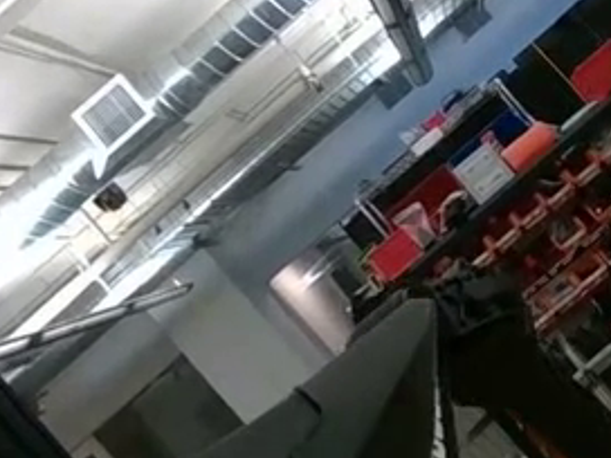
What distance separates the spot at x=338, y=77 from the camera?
about 4.98 m
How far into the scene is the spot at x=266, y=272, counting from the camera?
about 5.30 m
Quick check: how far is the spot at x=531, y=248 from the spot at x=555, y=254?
about 0.08 m
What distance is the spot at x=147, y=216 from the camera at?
about 5.07 m
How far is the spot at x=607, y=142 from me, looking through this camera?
about 1.98 m
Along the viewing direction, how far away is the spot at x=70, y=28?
about 3.62 m
